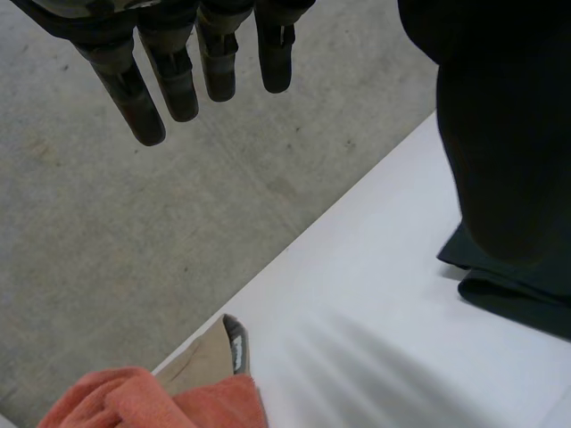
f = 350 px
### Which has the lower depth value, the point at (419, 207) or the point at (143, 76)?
The point at (419, 207)

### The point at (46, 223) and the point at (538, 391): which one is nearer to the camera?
The point at (538, 391)

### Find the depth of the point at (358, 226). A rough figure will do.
21 inches

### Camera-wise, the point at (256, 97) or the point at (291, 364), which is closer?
The point at (291, 364)

